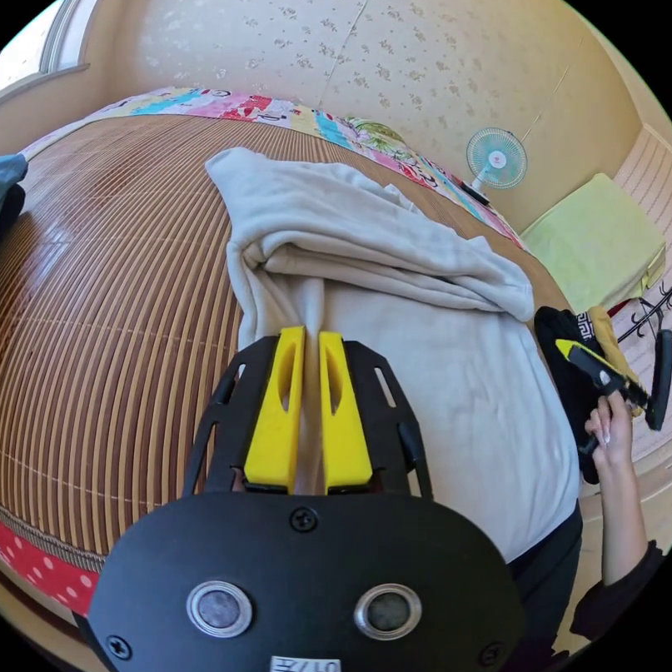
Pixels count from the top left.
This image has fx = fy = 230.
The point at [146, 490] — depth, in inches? The depth is 3.8 inches.
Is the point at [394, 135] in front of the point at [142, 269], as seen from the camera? no
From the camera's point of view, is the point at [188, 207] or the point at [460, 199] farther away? That would be the point at [460, 199].
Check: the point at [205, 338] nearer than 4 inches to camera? no
